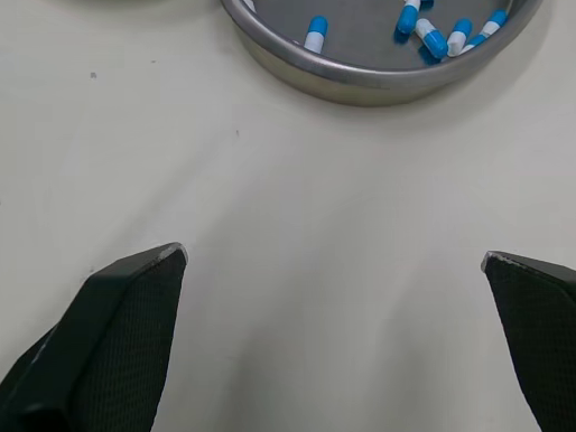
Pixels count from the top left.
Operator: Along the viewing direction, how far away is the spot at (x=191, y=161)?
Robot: 157 mm
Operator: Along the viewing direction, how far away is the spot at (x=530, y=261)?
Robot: 88 mm
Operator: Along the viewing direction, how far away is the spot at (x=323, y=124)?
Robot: 169 mm
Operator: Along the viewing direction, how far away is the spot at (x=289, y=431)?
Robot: 123 mm
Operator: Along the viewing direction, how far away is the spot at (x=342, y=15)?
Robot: 192 mm
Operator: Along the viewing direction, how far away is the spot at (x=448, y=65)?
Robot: 158 mm
